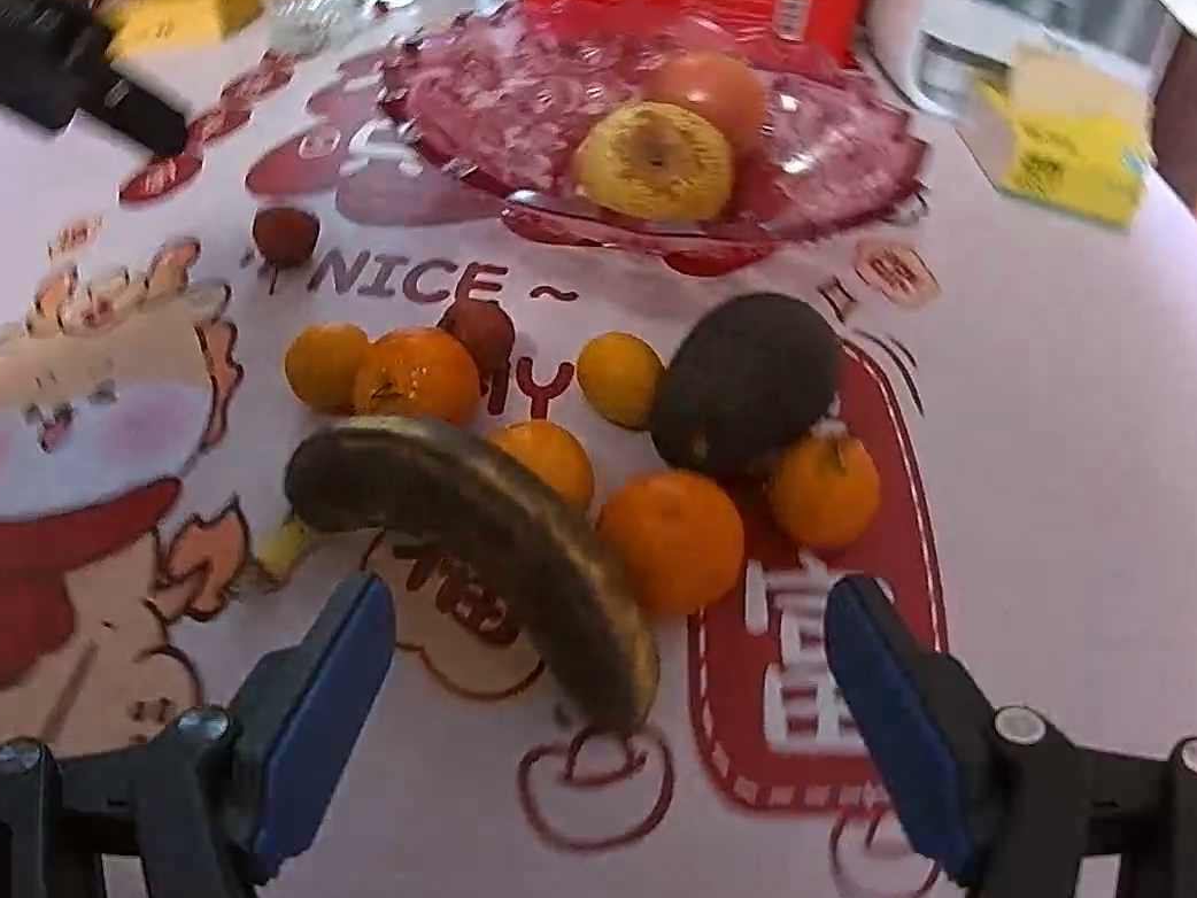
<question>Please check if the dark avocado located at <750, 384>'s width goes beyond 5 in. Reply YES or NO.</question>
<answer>NO</answer>
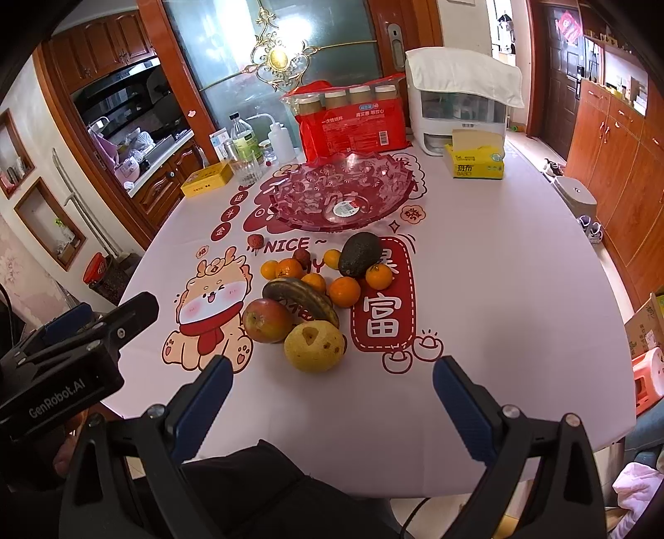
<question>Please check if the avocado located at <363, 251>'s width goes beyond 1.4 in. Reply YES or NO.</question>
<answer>YES</answer>
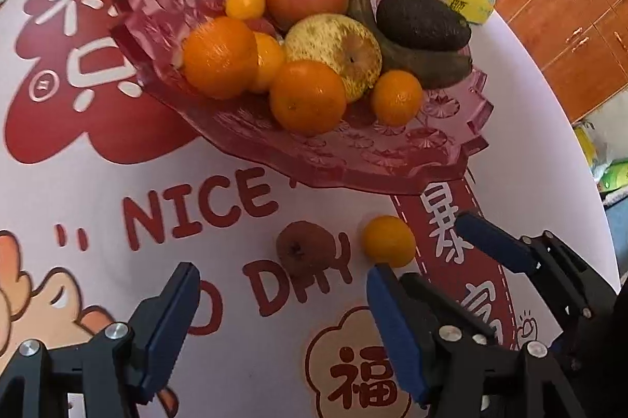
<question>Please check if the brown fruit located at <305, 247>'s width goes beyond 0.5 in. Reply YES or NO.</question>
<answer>YES</answer>
